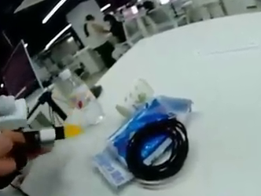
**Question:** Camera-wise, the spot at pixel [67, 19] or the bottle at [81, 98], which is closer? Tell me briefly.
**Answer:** Should be the bottle at [81, 98].

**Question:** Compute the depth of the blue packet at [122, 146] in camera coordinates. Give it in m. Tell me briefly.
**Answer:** It's about 0.3 m away.

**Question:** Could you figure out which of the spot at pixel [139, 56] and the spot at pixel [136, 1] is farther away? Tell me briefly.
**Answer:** The spot at pixel [136, 1] sits farther back.

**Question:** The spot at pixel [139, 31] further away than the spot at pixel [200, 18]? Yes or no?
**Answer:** yes

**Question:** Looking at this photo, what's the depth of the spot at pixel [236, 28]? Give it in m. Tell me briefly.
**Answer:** Depth: 0.6 m.

